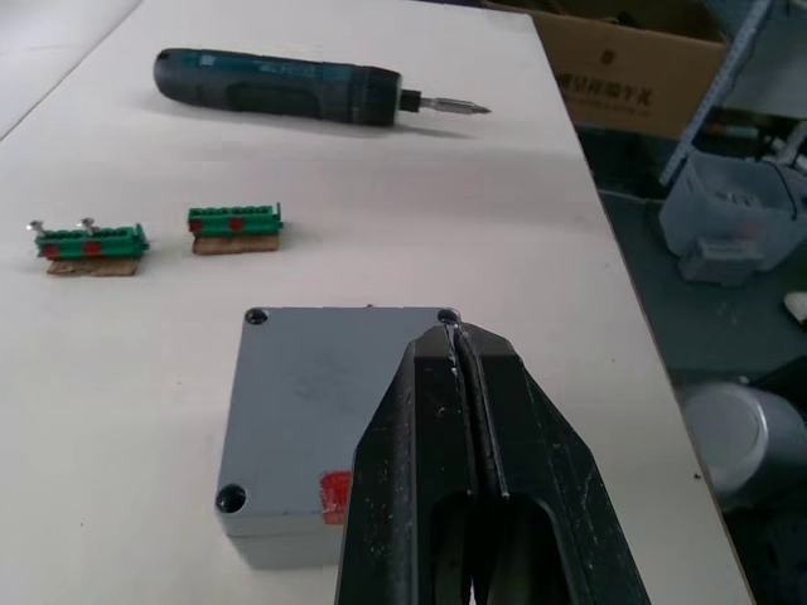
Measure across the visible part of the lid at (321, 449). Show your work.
Actual size ~ 7.3 cm
Endpoints: (309, 534), (343, 309)
Size in the image = sqrt((343 - 309)**2 + (534 - 309)**2) = 228 px
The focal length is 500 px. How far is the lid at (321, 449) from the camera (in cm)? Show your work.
Depth = focal length * actual size / size in the image = 500 * 7.3 / 228 = 16.0 cm
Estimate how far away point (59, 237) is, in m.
0.24
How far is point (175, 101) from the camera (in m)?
0.36
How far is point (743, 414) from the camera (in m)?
0.35
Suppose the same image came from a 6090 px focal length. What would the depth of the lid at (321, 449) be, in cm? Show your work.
Depth = focal length * actual size / size in the image = 6090 * 7.3 / 228 = 195.0 cm
